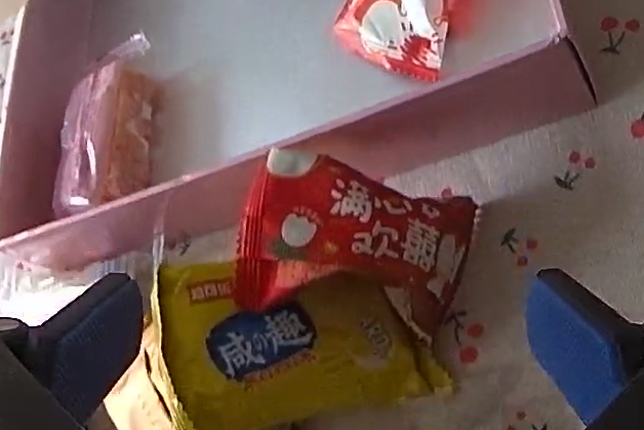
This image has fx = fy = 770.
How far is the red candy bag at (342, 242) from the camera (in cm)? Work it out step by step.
Physical size ~ 7.1 cm
Edges: (240, 224), (465, 264)
Size in pixels = sqrt((465 - 240)**2 + (264 - 224)**2) = 229 px
Distance from the camera = focal length * physical size / size in pixels = 770 * 7.1 / 229 = 23.9 cm
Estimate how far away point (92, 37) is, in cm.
39.6
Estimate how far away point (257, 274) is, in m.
0.22
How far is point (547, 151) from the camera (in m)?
0.24
